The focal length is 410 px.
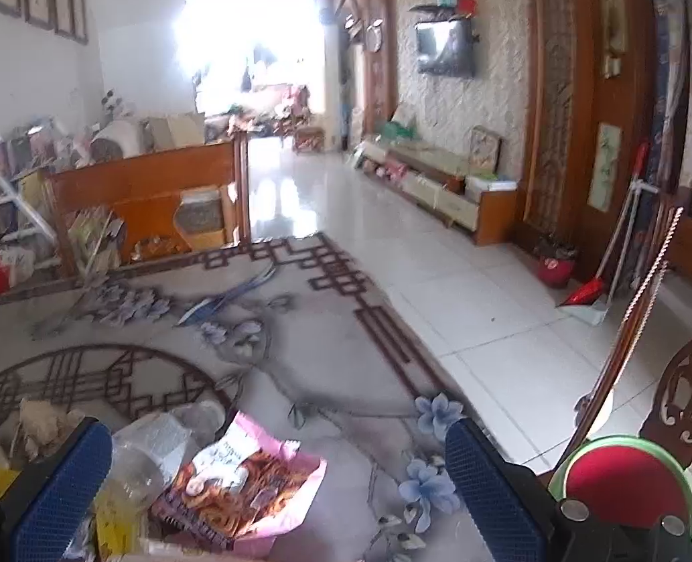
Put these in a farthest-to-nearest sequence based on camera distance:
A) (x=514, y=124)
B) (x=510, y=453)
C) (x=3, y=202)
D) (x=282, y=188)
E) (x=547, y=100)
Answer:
1. (x=282, y=188)
2. (x=514, y=124)
3. (x=547, y=100)
4. (x=510, y=453)
5. (x=3, y=202)

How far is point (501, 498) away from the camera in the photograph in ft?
0.257

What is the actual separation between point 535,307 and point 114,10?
3.711 metres

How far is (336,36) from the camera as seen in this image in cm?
452.4

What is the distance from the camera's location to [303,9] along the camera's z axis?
464.5 cm

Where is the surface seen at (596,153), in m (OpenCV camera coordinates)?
(1.450, -0.730, 1.956)

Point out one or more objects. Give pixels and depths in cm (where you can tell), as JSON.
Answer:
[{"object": "red-and-green round stool", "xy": [627, 484]}, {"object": "pink snack bag", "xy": [242, 484], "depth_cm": 26.5}]

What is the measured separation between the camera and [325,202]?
330.4 centimetres

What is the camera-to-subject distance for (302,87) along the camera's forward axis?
16.388 feet

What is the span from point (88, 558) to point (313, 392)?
11.13 inches

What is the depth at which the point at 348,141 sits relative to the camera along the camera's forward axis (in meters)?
4.954

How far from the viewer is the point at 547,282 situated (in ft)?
7.160

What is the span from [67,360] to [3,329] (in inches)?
7.63

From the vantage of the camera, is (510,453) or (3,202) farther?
(510,453)

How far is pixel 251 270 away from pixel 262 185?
3213 mm

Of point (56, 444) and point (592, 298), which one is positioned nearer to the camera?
point (56, 444)

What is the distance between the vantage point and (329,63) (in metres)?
4.648

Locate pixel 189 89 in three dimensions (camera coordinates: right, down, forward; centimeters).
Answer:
(-134.1, -177.0, 326.0)
